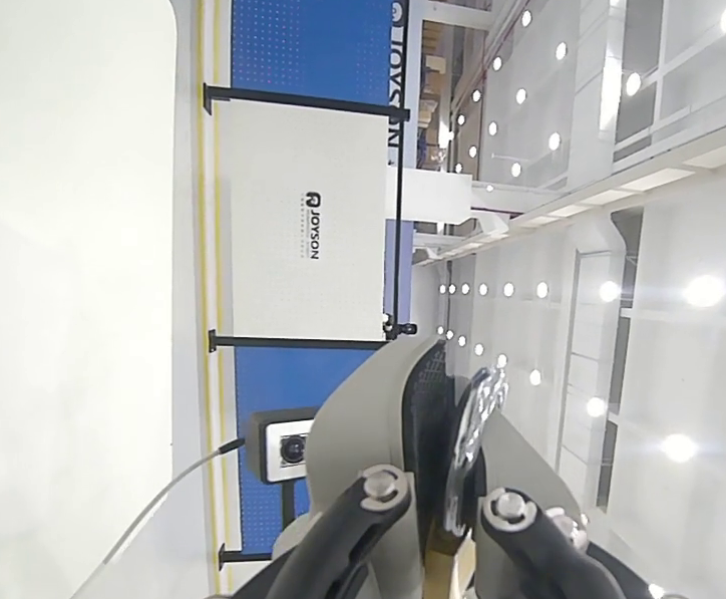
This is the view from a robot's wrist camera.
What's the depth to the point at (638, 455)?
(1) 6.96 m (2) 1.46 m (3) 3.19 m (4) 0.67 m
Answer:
(1) 6.96 m
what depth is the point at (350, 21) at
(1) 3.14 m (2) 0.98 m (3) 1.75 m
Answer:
(1) 3.14 m
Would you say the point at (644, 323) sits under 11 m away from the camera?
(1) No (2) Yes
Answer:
(2) Yes
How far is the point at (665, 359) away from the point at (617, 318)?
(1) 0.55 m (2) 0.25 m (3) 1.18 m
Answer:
(3) 1.18 m
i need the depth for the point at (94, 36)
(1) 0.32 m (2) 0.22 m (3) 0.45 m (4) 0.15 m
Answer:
(3) 0.45 m
